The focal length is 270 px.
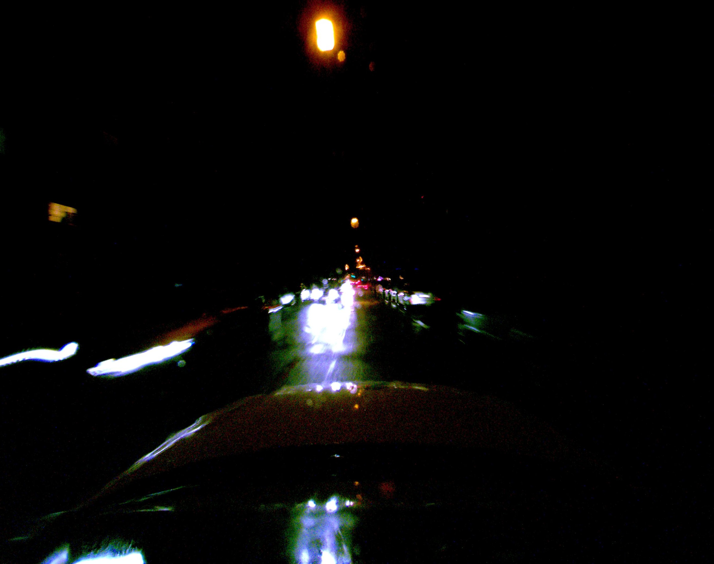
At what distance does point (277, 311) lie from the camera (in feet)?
23.4

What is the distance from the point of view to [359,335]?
308 inches

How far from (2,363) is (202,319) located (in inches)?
210

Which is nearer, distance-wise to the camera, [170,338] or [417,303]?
[170,338]

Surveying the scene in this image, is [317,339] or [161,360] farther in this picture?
[317,339]

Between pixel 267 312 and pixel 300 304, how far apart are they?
42.0 feet

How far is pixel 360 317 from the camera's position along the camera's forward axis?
452 inches

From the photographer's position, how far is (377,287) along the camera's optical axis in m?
30.0

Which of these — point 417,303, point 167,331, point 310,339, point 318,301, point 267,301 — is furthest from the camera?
point 318,301

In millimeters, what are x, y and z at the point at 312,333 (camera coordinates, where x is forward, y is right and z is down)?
(8071, -1506, 1572)

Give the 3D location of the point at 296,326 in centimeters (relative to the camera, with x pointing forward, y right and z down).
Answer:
(923, -227, 157)

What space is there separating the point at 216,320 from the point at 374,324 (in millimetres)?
5963

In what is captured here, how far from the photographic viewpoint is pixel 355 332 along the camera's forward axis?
8199 mm

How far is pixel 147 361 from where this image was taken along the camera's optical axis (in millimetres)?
3369

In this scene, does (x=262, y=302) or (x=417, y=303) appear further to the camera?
(x=417, y=303)

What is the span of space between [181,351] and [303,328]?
5526mm

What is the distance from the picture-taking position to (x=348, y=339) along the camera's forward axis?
7218mm

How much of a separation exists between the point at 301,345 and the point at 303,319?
4.65 metres

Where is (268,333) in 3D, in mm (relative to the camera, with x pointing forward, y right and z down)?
(6551, -2300, 1281)

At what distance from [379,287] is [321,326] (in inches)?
834

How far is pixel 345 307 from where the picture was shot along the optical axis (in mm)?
16747

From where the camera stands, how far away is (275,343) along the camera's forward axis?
22.0ft

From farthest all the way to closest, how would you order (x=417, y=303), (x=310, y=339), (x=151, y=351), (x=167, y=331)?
(x=417, y=303)
(x=310, y=339)
(x=167, y=331)
(x=151, y=351)
